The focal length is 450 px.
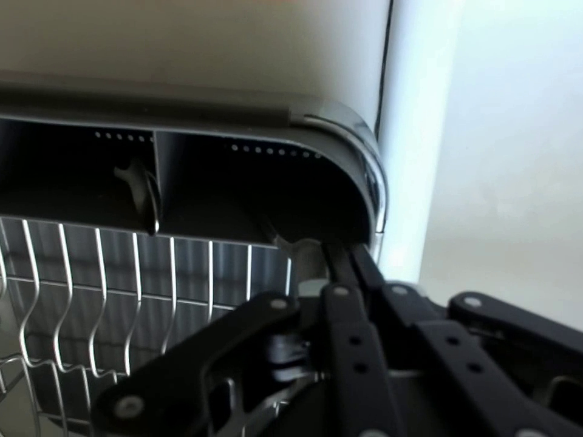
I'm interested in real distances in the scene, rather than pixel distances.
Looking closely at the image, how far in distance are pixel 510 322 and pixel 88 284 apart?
0.344 meters

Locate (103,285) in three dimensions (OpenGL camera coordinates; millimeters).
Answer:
(-159, -57, -367)

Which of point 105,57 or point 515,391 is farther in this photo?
point 105,57

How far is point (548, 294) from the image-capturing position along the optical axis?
58.8 centimetres

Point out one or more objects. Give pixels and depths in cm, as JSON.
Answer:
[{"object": "gray cutlery cup", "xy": [116, 99], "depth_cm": 21.4}, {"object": "white sink", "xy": [511, 273], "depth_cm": 58.0}]

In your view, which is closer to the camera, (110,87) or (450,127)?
(110,87)

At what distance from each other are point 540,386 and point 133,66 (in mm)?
329

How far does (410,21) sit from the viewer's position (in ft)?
0.991

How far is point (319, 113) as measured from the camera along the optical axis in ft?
0.747

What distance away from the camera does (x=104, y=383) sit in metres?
0.413

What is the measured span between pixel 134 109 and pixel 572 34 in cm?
46.3

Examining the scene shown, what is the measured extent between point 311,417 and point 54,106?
0.189 m

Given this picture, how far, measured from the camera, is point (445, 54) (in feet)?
1.009

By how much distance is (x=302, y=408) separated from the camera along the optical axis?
0.285ft

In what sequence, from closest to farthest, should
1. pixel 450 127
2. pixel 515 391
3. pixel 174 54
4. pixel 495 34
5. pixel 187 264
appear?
1. pixel 515 391
2. pixel 174 54
3. pixel 187 264
4. pixel 495 34
5. pixel 450 127

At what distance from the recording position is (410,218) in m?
0.354

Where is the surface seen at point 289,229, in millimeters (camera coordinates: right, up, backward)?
(-1, -5, -217)

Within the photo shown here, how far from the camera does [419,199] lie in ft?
1.140
